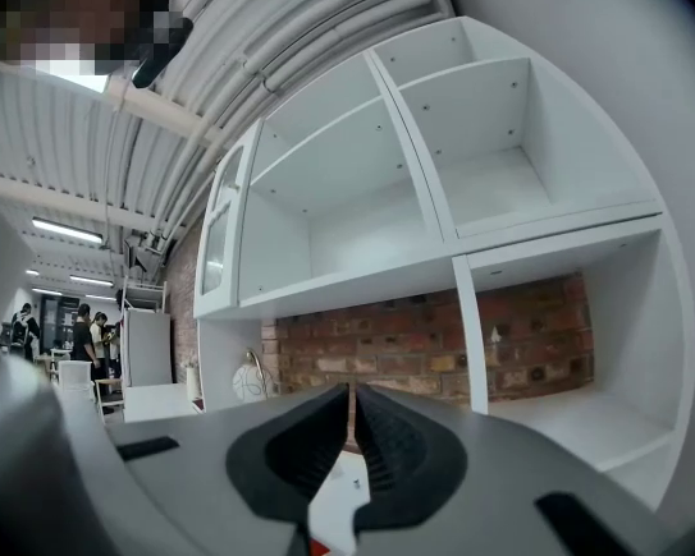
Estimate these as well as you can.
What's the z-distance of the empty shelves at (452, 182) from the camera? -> 42.5 cm
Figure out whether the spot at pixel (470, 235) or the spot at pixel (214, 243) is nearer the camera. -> The spot at pixel (470, 235)
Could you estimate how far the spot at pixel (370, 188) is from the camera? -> 53.2 cm
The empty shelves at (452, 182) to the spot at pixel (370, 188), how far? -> 22.3 cm
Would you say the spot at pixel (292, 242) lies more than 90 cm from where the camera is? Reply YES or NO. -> NO
